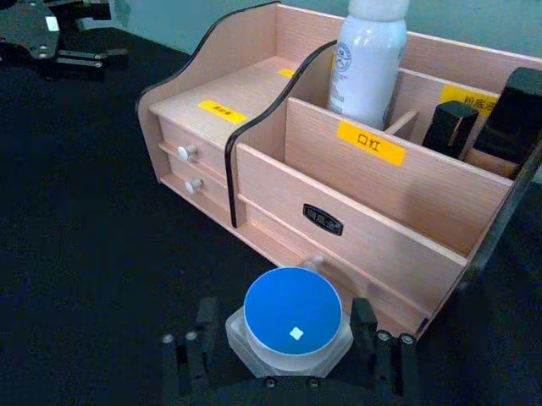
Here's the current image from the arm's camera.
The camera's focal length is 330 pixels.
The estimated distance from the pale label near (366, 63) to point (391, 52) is 0.017 meters.
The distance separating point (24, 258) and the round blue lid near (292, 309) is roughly 0.240 meters.
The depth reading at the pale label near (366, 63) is 0.215 meters.
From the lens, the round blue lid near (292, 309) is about 0.179 meters away.
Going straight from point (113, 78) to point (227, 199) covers 0.389 meters.
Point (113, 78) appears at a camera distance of 0.543 meters.
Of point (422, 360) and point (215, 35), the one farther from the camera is point (215, 35).
